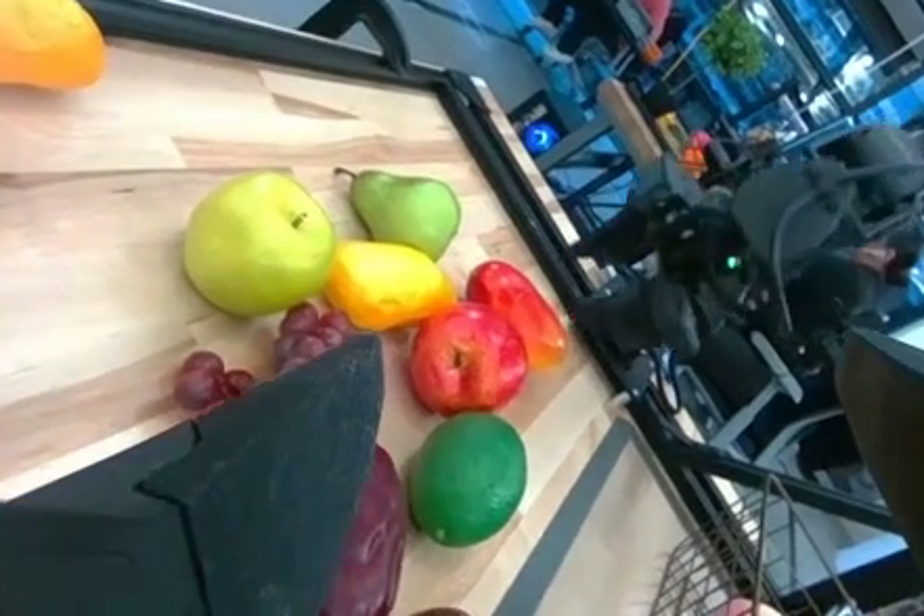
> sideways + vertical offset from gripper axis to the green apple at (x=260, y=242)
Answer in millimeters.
left by 160; down by 62
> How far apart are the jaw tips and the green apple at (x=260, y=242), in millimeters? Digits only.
289
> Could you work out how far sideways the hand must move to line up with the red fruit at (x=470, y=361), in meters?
left by 0.064
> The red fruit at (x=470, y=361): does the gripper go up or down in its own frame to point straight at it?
down
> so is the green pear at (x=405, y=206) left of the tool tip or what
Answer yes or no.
Yes.
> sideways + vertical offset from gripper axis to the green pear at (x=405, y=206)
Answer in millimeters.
left by 120; down by 91
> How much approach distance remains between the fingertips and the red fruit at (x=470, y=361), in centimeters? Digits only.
30.4
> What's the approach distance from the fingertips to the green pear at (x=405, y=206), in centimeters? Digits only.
39.4
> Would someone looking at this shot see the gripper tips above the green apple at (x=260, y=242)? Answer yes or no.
No.
